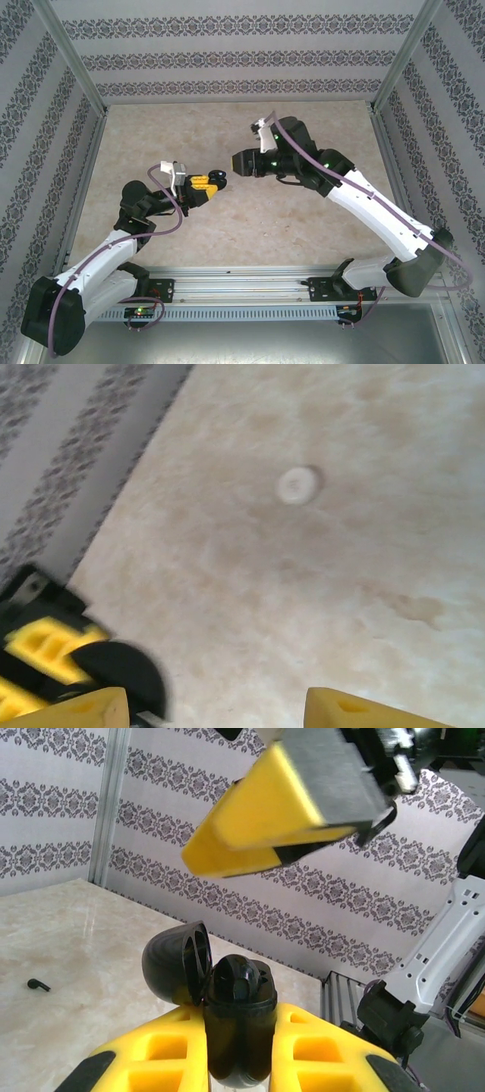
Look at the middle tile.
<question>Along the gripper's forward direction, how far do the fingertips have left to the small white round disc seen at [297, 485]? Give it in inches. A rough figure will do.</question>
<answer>Looks like 15 in.</answer>
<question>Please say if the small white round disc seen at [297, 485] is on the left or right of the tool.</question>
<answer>Hmm, right.</answer>
